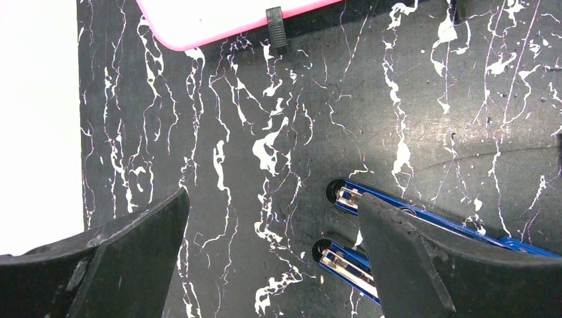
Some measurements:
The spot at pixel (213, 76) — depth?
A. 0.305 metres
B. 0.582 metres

A

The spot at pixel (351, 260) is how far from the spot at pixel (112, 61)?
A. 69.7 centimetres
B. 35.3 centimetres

B

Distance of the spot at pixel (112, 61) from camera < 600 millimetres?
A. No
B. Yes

B

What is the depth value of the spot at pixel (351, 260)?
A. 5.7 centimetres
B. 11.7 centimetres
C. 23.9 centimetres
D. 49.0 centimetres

C

